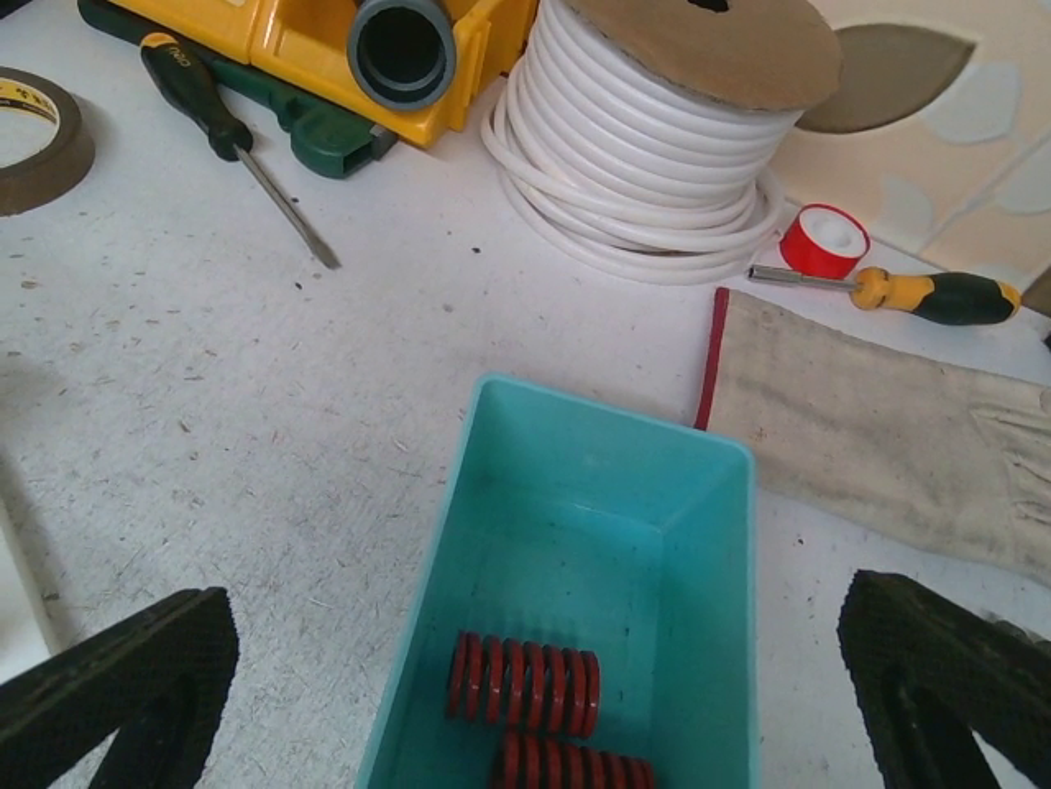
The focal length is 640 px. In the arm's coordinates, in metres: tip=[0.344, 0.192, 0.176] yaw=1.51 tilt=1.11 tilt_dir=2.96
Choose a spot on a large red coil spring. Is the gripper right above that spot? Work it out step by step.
Large red coil spring: pixel (542, 689)
Going straight down, the gripper lands at: (425, 747)
Offset right in the image ≈ 0.036 m
Offset up in the image ≈ 0.016 m
Image right, in the arm's axes = (cos(yaw), sin(yaw)) = (cos(1.51), sin(1.51)) = (0.061, 0.998)
Image up, in the arm's axes = (-sin(yaw), cos(yaw)) = (-0.998, 0.061)
Move = offset right × image right + offset up × image up = 0.036 × (0.061, 0.998) + 0.016 × (-0.998, 0.061) = (-0.014, 0.037) m
New position = tip + move = (0.344, 0.192) + (-0.014, 0.037) = (0.330, 0.229) m
Distance to move = √((-0.014)² + 0.037²) = 0.040 m
Lined up (within 0.02 m)? 0.040 ≥ 0.02, so no
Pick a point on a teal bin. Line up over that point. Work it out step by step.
Teal bin: pixel (596, 525)
Going straight down, the gripper lands at: (425, 747)
Offset right in the image ≈ 0.068 m
Offset up in the image ≈ 0.090 m
Image right, in the arm's axes = (cos(yaw), sin(yaw)) = (cos(1.51), sin(1.51)) = (0.061, 0.998)
Image up, in the arm's axes = (-sin(yaw), cos(yaw)) = (-0.998, 0.061)
Move = offset right × image right + offset up × image up = 0.068 × (0.061, 0.998) + 0.090 × (-0.998, 0.061) = (-0.086, 0.073) m
New position = tip + move = (0.344, 0.192) + (-0.086, 0.073) = (0.258, 0.265) m
Distance to move = √((-0.086)² + 0.073²) = 0.113 m
Lined up before the move (within 0.02 m)? 0.113 ≥ 0.02, so no
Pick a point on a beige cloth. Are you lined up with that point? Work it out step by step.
Beige cloth: pixel (925, 451)
Going straight down, the gripper lands at: (425, 747)
Offset right in the image ≈ 0.240 m
Offset up in the image ≈ 0.139 m
Image right, in the arm's axes = (cos(yaw), sin(yaw)) = (cos(1.51), sin(1.51)) = (0.061, 0.998)
Image up, in the arm's axes = (-sin(yaw), cos(yaw)) = (-0.998, 0.061)
Move = offset right × image right + offset up × image up = 0.240 × (0.061, 0.998) + 0.139 × (-0.998, 0.061) = (-0.124, 0.248) m
New position = tip + move = (0.344, 0.192) + (-0.124, 0.248) = (0.220, 0.440) m
Distance to move = √((-0.124)² + 0.248²) = 0.277 m
Lined up (within 0.02 m)? 0.277 ≥ 0.02, so no
